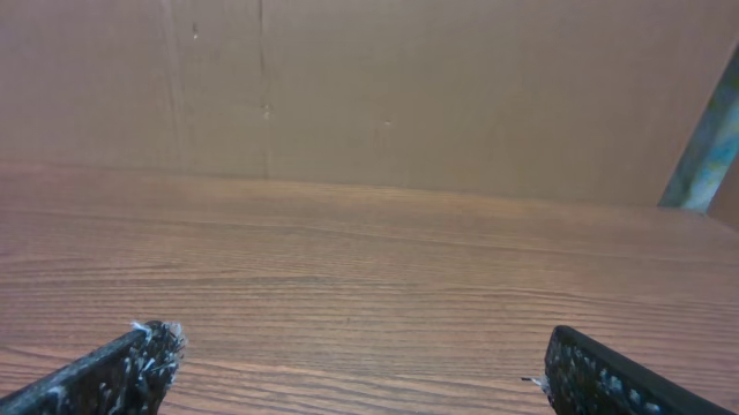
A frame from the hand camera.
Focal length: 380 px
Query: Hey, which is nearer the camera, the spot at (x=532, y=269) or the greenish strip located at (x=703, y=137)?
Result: the spot at (x=532, y=269)
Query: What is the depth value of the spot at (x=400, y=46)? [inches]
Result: approx. 21.2 inches
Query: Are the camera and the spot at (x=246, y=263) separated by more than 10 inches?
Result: yes
